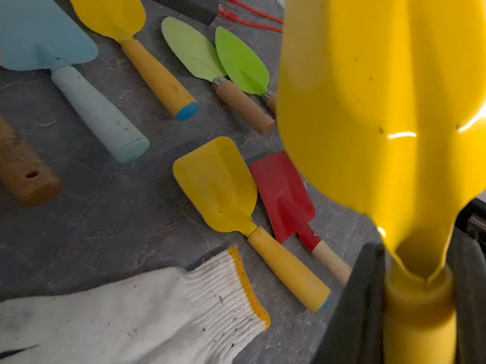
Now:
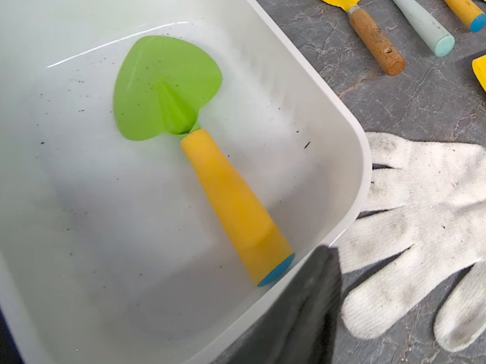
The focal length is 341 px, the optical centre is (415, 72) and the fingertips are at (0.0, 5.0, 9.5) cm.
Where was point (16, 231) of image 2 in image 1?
out of view
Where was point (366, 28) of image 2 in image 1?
out of view
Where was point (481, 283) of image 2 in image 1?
out of view
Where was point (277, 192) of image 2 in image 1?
out of view
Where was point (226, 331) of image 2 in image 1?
out of view
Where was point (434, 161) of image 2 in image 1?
[102, 311]
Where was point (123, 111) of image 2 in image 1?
out of view
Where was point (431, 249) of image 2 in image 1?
out of view
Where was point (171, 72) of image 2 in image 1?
out of view
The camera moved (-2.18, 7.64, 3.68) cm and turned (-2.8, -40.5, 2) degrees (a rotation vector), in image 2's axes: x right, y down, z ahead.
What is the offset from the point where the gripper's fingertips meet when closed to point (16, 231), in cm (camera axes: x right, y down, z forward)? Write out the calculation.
Same point in image 1: out of view, so can't triangulate
Estimated depth ≈ 16.5 cm
Right of the camera ≈ -19.4 cm
Down from the camera ≈ 7.2 cm
From the fingertips = (right, down, depth) - fingertips = (-19.4, 7.2, 16.5) - (0.0, 5.0, 9.5) = (-19.4, 2.2, 7.0) cm
If I closed now, would that point be between the fingertips? no
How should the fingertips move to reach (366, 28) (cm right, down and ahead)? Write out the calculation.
Same point in image 1: out of view, so can't triangulate
Estimated depth ≈ 34.1 cm
Right of the camera ≈ -4.9 cm
Down from the camera ≈ -4.1 cm
From the fingertips = (right, down, depth) - fingertips = (-4.9, -4.1, 34.1) - (0.0, 5.0, 9.5) = (-4.9, -9.1, 24.6) cm
If I closed now, would that point be between the fingertips? no
